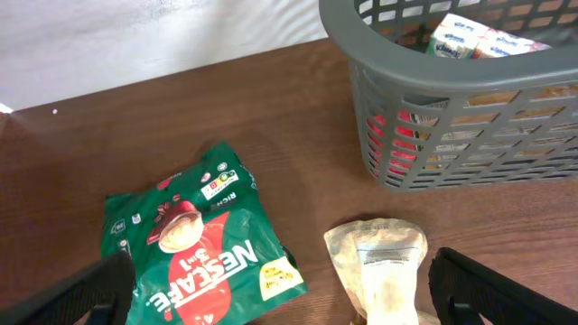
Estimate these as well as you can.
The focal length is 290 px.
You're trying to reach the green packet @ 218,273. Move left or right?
Easy: left.
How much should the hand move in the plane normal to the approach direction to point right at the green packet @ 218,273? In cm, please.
Shift 8.2 cm left and 19.0 cm down.
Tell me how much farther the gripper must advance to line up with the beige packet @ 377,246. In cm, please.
Looks like 18.3 cm.
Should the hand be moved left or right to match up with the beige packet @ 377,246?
Should be right.
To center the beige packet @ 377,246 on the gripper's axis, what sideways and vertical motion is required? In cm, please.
Shift 9.9 cm right and 15.7 cm down.
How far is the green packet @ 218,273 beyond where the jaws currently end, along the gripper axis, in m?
Around 0.175 m forward.
